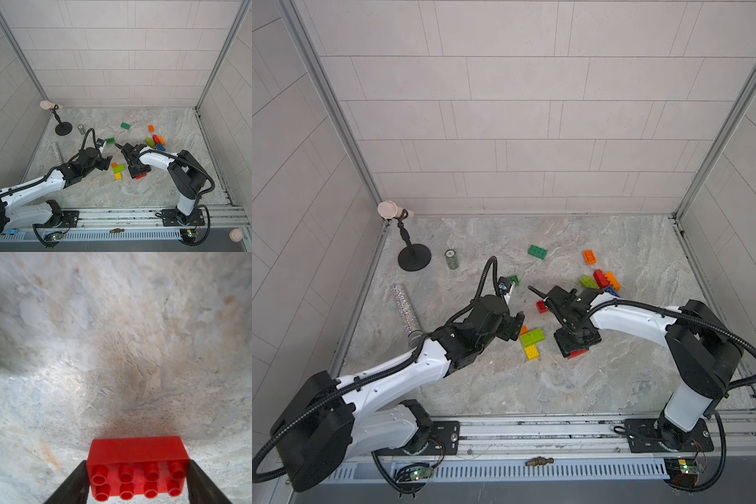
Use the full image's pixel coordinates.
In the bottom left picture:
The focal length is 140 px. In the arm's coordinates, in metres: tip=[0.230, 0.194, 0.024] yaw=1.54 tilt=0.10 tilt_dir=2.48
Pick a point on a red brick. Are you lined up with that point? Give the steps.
Red brick: pixel (137, 461)
Going straight down, the gripper lands at: (136, 466)
Offset right in the image ~ 0.000 m
Offset up in the image ~ 0.010 m
Image right, in the arm's axes = (cos(yaw), sin(yaw)) = (cos(1.54), sin(1.54)) = (0.031, 1.000)
Image up, in the arm's axes = (-sin(yaw), cos(yaw)) = (-1.000, 0.031)
Move = offset right * image right + offset up * image up = 0.000 * (0.031, 1.000) + 0.010 * (-1.000, 0.031) = (-0.010, 0.000) m
Goal = tip + move = (0.230, 0.194) + (-0.010, 0.000) = (0.220, 0.194) m
Distance to move = sqrt((-0.010)**2 + 0.000**2) = 0.010 m
Lined up (within 0.02 m)? 0.010 < 0.02, so yes
